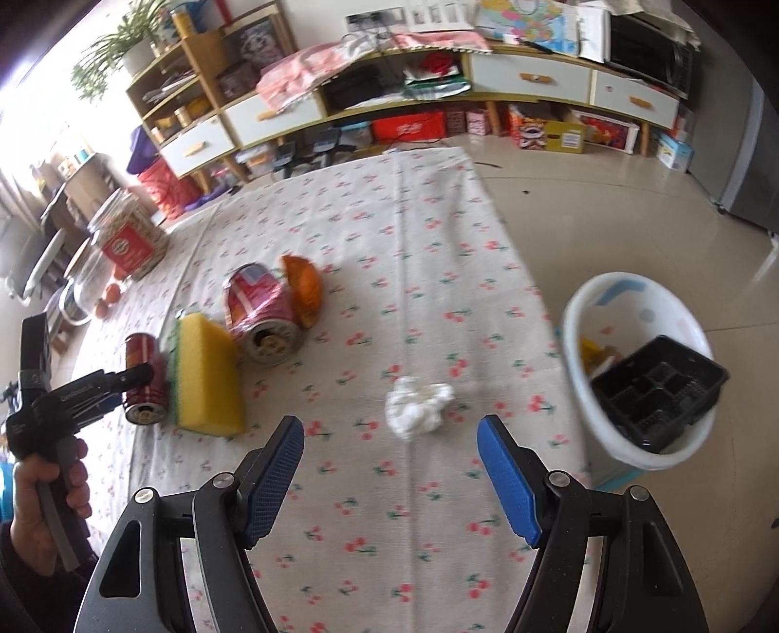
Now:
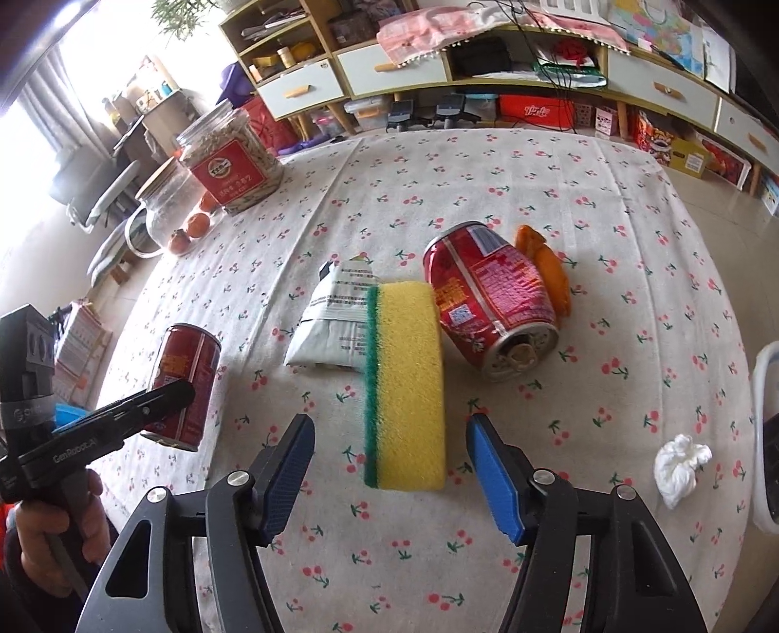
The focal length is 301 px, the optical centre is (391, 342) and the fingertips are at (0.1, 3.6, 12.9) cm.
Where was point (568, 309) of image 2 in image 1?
[321, 305]
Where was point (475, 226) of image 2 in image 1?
[249, 266]
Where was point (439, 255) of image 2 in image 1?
[231, 291]
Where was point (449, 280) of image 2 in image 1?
[236, 306]
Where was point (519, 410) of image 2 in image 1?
[286, 382]
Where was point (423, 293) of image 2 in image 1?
[197, 319]
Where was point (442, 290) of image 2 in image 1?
[233, 314]
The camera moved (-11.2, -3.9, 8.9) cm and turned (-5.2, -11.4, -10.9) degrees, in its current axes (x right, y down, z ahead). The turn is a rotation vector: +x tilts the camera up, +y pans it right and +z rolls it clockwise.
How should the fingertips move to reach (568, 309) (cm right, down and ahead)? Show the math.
Same point in image 1: (321, 305)
Lens distortion: too large to triangulate
Depth ~ 15.8 cm
Right of the camera ~ 10.7 cm
Down from the camera ~ -2.0 cm
From the fingertips = (right, down, depth) - fingertips = (10.7, -2.0, 15.8) - (0.1, 3.6, 12.9) = (10.6, -5.6, 2.9) cm
Between the fingers? no
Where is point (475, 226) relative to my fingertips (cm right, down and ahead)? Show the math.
Same point in image 1: (249, 266)
Lens distortion: too large to triangulate
Depth ~ 16.2 cm
Right of the camera ~ 4.9 cm
Down from the camera ~ -6.8 cm
From the fingertips = (right, down, depth) - fingertips = (4.9, -6.8, 16.2) - (0.1, 3.6, 12.9) = (4.8, -10.4, 3.3) cm
Between the fingers? no
